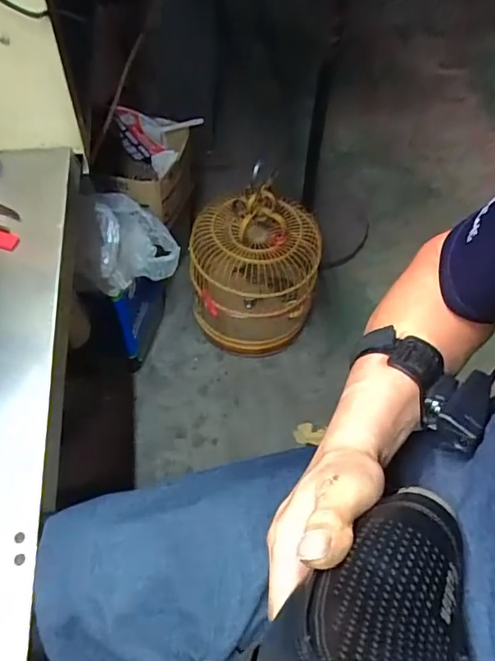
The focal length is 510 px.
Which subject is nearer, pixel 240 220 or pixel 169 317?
pixel 240 220

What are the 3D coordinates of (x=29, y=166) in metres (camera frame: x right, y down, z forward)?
(-0.335, -0.251, 0.782)

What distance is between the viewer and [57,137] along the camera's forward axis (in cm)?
85.6

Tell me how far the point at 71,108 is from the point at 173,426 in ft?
2.717

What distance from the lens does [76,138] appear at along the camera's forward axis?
851mm

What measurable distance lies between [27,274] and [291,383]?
2.986 feet

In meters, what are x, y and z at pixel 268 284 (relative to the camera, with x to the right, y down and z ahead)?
(0.063, -0.141, 1.551)

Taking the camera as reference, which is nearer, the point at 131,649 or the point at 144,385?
the point at 131,649

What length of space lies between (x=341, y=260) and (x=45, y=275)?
123.8 cm

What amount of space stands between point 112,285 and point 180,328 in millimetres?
604

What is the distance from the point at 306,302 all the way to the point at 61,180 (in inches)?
31.11

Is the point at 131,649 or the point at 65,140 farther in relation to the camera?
the point at 65,140

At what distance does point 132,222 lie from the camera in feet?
3.732

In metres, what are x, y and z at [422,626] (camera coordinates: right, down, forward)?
(0.079, 0.134, 0.231)

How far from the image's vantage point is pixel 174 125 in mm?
1444

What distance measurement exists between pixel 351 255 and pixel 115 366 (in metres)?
0.881

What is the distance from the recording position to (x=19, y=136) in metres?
0.865

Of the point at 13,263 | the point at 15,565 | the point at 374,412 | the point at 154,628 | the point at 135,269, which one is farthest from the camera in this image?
the point at 135,269

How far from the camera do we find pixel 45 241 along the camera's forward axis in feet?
2.305

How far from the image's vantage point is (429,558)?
25.9 centimetres

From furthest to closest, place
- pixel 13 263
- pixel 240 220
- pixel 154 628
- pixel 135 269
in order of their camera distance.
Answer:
pixel 240 220, pixel 135 269, pixel 13 263, pixel 154 628

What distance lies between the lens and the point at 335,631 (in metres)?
0.202

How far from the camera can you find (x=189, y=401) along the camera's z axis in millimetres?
1417
